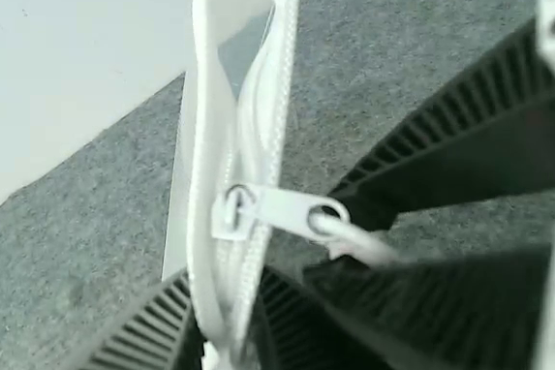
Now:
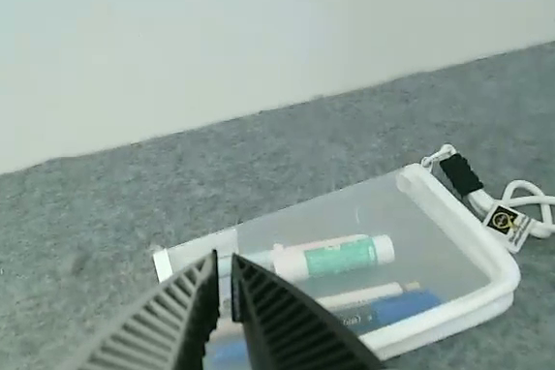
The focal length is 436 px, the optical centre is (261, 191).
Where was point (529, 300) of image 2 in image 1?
hidden
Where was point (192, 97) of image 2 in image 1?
[126, 70]
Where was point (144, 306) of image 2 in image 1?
on the gripper
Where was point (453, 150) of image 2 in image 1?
moved
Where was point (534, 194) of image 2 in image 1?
moved
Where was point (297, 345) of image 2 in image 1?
on the gripper
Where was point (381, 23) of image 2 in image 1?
out of view
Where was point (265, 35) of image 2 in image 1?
out of view
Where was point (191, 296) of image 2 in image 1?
on the gripper
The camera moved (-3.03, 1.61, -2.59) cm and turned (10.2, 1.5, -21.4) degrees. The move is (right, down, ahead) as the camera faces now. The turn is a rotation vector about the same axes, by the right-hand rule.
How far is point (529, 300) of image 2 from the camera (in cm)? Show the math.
Same point in image 1: hidden, so can't triangulate
Estimated depth ≈ 24.6 cm
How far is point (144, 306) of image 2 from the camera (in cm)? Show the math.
Same point in image 1: it moves with the camera, so can't triangulate
Estimated depth ≈ 10.1 cm
